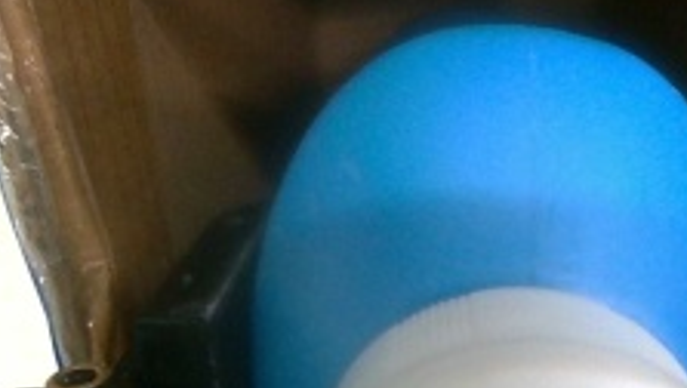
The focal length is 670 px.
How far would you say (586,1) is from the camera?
213mm

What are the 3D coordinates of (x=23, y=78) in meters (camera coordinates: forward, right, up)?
(0.066, -0.030, 0.011)

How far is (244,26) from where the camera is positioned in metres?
0.144

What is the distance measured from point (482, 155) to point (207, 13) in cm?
6.8

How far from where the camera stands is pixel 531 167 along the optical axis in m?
0.071

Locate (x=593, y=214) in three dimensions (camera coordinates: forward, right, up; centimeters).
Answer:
(7.0, 2.7, -0.2)

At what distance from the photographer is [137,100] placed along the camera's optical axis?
0.091m

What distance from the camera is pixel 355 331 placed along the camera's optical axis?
74 mm

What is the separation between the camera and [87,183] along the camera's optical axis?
7.7 cm

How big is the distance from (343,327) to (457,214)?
0.018 meters

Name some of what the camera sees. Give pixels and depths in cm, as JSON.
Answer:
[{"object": "round blue bottle", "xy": [500, 198], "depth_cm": 7.0}]

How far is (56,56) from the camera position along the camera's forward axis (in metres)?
0.072

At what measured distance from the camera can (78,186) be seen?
75 mm

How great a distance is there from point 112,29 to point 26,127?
0.023 meters
